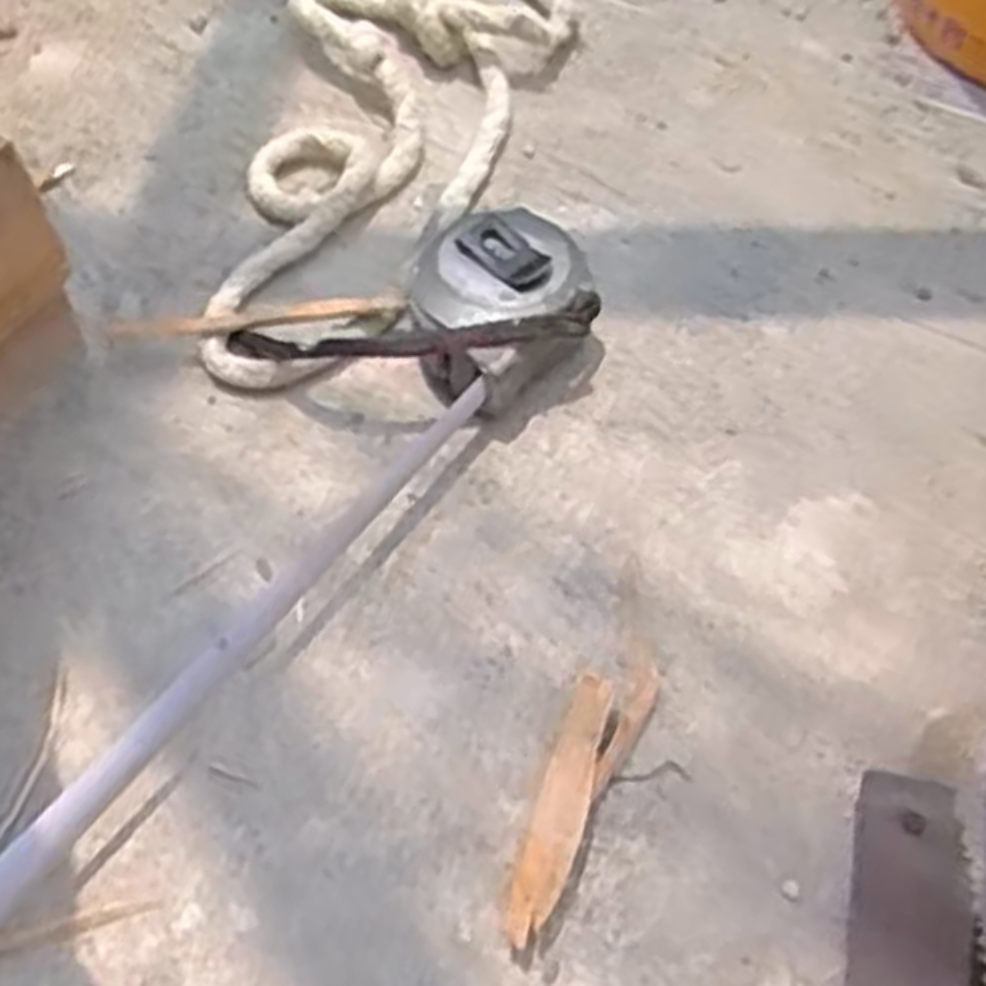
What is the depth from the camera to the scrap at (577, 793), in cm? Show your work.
Edges: (646, 665), (511, 953)
Actual span across the line of sight ≈ 8.9 cm
Apparent span = √((646 − 511)² + (953 − 665)²) = 318 px
Focal length ≈ 1230 px
Distance from the camera = focal length × actual span / apparent span = 1230 × 8.9 / 318 = 34.4 cm
